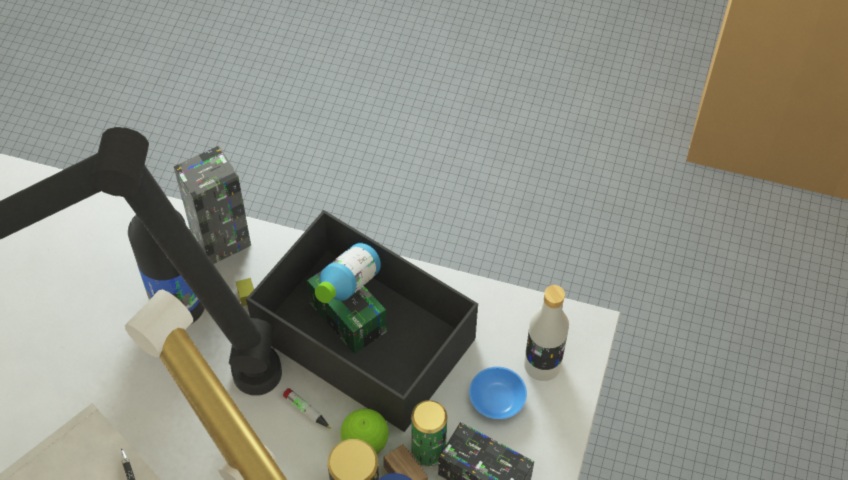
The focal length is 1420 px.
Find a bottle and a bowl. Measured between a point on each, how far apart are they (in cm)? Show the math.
Bottle: at (547, 336), depth ≈ 214.6 cm
Bowl: at (498, 392), depth ≈ 225.4 cm
Offset in the image plane ≈ 11.8 cm
Depth offset = 225.4 − 214.6 = 10.8 cm
Total distance = √(offset in the image plane² + depth offset²) = √(11.8² + 10.8²) = 16.0 cm
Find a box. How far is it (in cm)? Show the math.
Pixel: (351, 316)
Edge pixels: (328, 322), (366, 288)
Apparent span = √((366 − 328)² + (322 − 288)²) = 51 px
True span ≈ 8.6 cm
Depth = focal length × true span ÷ apparent span = 1420 × 8.6 ÷ 51 = 239.5 cm
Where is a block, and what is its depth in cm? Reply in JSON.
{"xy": [244, 289], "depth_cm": 232.0}
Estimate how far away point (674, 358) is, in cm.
311.5
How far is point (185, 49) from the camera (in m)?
3.556
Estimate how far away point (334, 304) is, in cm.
225.0
